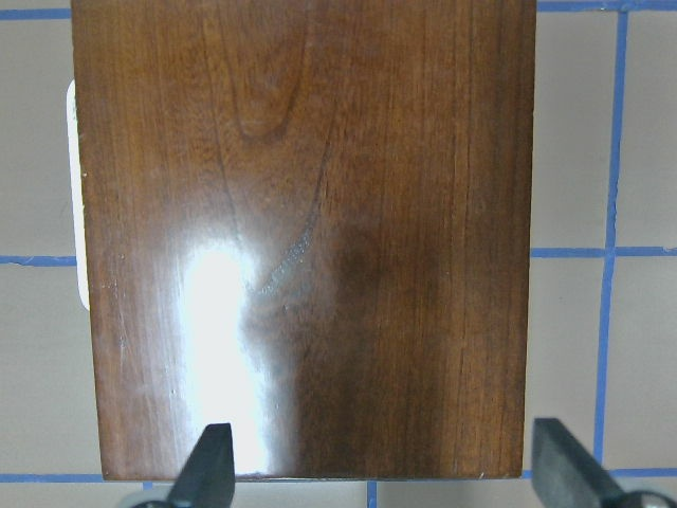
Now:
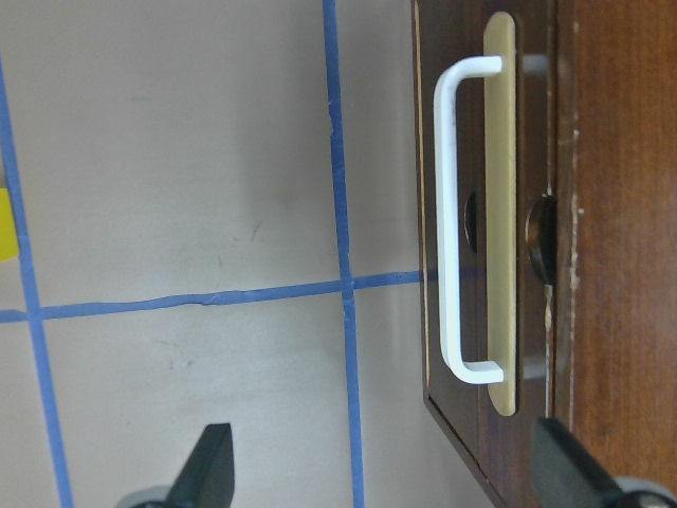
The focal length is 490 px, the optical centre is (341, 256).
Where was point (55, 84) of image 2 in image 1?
out of view
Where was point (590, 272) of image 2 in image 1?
[96, 220]
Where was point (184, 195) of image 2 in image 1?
[10, 178]
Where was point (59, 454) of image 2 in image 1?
out of view
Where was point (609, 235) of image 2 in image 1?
[108, 193]
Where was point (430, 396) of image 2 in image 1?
hidden
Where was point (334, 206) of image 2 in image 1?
hidden
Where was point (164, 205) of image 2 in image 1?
out of view
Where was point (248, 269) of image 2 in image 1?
[56, 239]
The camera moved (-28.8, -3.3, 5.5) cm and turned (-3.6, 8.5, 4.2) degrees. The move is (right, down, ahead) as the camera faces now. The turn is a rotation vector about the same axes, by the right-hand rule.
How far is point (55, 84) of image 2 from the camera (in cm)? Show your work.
Match in image 1: out of view, so can't triangulate
Depth by eye ≈ 35.2 cm
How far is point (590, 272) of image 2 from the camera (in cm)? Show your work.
Match in image 1: (96, 220)
Lens distortion: small
Corrected for the turn = (96, 220) rotated by (3.6, -8.5, -4.2) degrees = (-8, 207)
Disparity in x = -8 - 590 = -598 px
Pixels from centre = -8 - 341 = -349 px
Depth = (focal length × move right - pixels from centre × move ahead) / disparity = (490 × (-28.8) - (-349) × 5.5) / (-598) = (-14112 - (-1919.5)) / (-598) = -12192.5 / (-598) = 20.4 cm
